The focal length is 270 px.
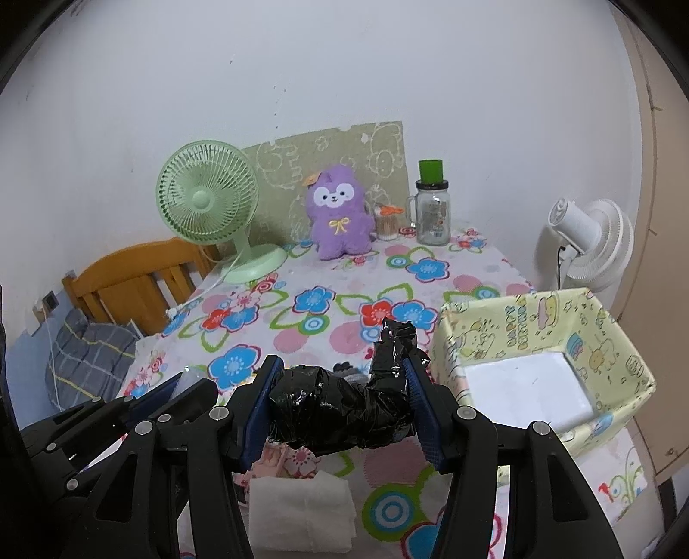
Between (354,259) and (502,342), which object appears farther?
(354,259)

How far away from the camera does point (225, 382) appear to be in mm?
328

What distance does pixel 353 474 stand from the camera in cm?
20.7

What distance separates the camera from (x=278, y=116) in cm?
52.5

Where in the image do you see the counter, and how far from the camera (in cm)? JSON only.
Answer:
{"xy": [302, 327], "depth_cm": 40.2}

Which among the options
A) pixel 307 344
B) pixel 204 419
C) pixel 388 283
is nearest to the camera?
pixel 204 419

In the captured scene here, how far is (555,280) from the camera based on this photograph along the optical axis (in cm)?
60.0

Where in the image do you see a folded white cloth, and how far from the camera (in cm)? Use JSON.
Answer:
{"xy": [302, 512], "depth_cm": 16.2}

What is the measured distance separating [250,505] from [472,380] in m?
0.26

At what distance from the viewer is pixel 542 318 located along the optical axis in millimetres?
226

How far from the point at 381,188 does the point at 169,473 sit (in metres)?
0.68

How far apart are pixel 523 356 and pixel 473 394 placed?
3.32 inches

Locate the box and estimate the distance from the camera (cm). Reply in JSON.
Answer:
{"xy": [538, 340], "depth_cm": 23.9}

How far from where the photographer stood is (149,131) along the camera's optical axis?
1.643 ft

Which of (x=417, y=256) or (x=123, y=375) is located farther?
(x=123, y=375)

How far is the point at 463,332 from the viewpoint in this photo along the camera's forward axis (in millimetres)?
242

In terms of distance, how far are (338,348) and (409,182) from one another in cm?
48.0

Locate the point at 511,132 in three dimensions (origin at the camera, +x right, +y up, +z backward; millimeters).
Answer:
(459, 440, -510)

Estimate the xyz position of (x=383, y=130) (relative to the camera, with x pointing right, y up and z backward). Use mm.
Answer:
(99, 397, -547)

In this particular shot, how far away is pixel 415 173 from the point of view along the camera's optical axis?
0.60m
